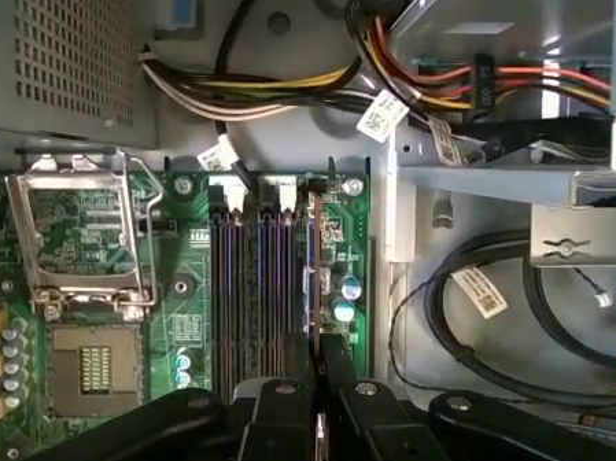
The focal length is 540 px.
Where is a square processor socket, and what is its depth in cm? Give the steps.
Location: (93, 377)
Endpoints: (50, 371), (140, 371)
Apparent size = 140 - 50 = 90 px
True size ≈ 3.9 cm
Depth = focal length * true size / apparent size = 540 * 3.9 / 90 = 23.4 cm
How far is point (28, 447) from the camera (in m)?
0.24
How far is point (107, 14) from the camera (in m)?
0.17
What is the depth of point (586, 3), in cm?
14.6
